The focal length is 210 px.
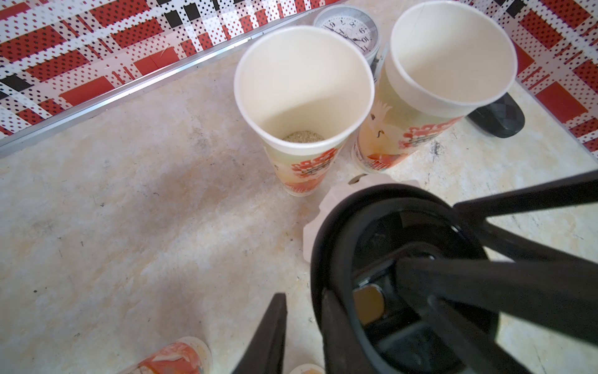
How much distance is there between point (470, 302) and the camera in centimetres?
6.5

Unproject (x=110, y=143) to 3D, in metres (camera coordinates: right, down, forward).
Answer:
(-0.276, -0.055, 0.302)

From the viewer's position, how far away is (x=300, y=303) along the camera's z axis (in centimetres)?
25.2

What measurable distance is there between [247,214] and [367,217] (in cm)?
21.0

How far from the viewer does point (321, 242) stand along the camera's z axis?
108 mm

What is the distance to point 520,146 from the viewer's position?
323 millimetres

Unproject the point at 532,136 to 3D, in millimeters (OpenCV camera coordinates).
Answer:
(359, -70, 328)

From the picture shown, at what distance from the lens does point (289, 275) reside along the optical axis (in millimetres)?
261

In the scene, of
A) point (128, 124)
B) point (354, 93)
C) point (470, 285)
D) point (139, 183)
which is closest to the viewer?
point (470, 285)

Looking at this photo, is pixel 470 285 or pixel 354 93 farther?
pixel 354 93

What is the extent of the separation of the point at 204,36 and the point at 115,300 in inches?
15.48

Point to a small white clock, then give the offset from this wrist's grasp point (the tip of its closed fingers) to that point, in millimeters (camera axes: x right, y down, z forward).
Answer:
[347, 29], offset (69, -271, 223)

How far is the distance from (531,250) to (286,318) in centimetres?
12.4

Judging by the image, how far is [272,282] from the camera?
25.8 cm

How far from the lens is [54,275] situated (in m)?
0.252

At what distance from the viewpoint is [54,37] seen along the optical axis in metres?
0.273

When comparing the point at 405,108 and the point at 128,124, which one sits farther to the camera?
the point at 128,124

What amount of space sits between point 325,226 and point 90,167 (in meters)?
0.358
